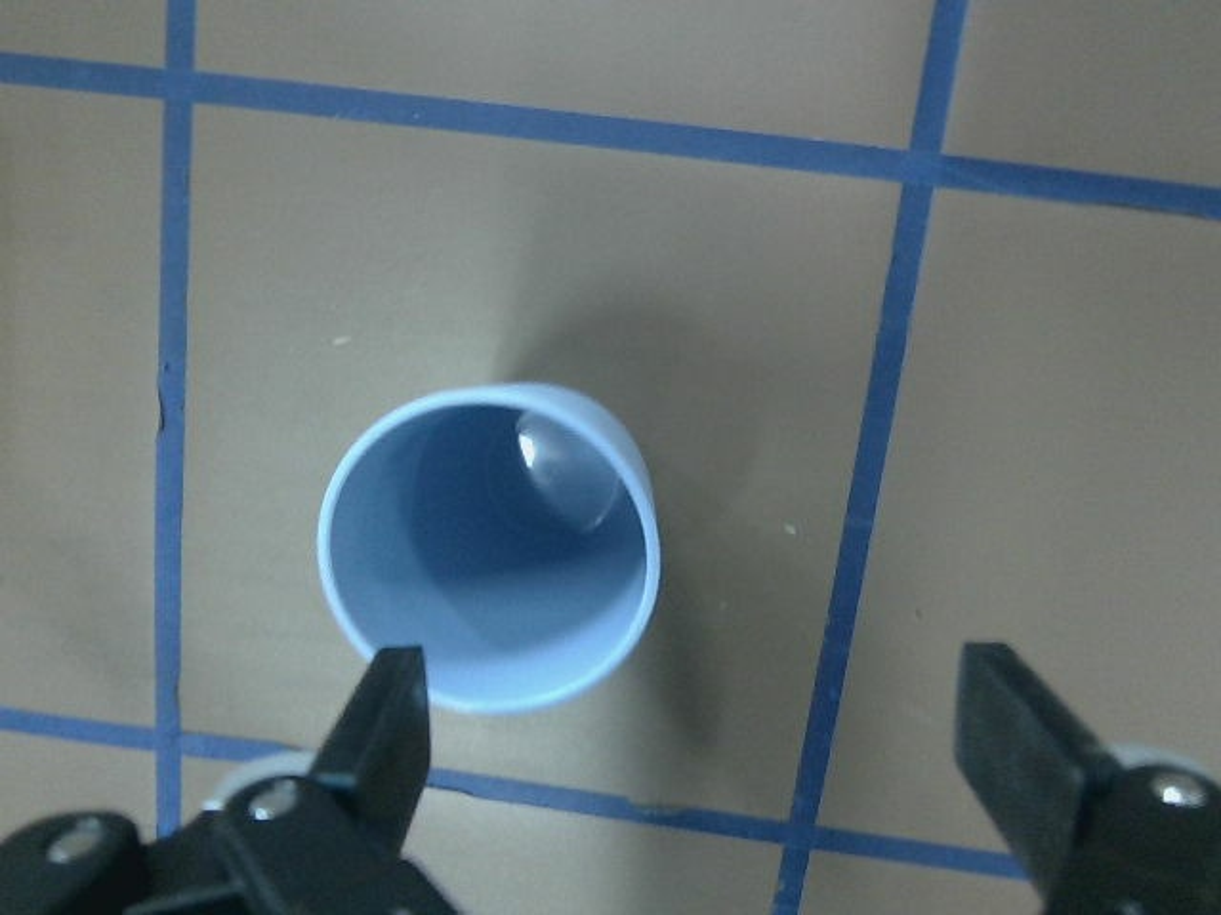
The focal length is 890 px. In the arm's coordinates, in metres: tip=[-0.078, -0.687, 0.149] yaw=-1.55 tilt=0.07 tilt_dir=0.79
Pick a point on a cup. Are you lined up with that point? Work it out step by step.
Cup: at (489, 519)
Spot straight below the gripper: (692, 501)
Error right in the image: about -0.067 m
Error up in the image: about -0.004 m
Image right, in the arm's axes = (cos(yaw), sin(yaw)) = (cos(-1.55), sin(-1.55)) = (0.021, -1.000)
Image up, in the arm's axes = (-sin(yaw), cos(yaw)) = (1.000, 0.021)
Move = error right * image right + error up * image up = -0.067 * (0.021, -1.000) + (-0.004) * (1.000, 0.021) = (-0.005, 0.067) m
Goal = tip + move = (-0.078, -0.687) + (-0.005, 0.067) = (-0.083, -0.620) m
Distance to move = sqrt((-0.005)^2 + 0.067^2) = 0.067 m
Lined up (within 0.02 m)? 0.067 >= 0.02, so no
